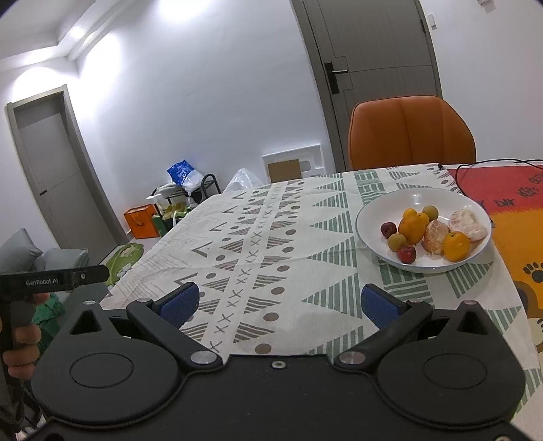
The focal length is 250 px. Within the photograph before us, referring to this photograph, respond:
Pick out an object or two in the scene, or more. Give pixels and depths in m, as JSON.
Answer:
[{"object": "fruits", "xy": [431, 234], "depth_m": 0.300}, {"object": "patterned tablecloth", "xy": [272, 244], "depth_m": 0.433}, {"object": "white bowl", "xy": [370, 217], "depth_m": 0.375}]

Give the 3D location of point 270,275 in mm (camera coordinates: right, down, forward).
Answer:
(-12, 75, 367)

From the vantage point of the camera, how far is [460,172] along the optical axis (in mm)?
479

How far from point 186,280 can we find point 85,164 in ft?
8.717

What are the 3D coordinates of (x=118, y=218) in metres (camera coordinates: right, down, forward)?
(-1.854, -0.067, 2.513)

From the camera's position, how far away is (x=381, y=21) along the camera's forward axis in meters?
1.174

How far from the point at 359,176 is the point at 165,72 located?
1951mm

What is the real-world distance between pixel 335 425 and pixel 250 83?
1928mm

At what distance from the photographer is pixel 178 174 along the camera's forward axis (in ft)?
6.378

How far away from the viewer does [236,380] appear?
0.161ft

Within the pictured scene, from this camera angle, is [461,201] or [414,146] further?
[414,146]

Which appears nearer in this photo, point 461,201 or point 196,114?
point 461,201

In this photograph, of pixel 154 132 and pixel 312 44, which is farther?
pixel 154 132

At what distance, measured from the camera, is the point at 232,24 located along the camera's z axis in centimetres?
140.1

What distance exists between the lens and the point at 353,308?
271 millimetres

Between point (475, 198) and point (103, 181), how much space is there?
10.008ft

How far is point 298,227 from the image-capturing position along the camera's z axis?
45.3cm

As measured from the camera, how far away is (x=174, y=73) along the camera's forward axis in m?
1.676
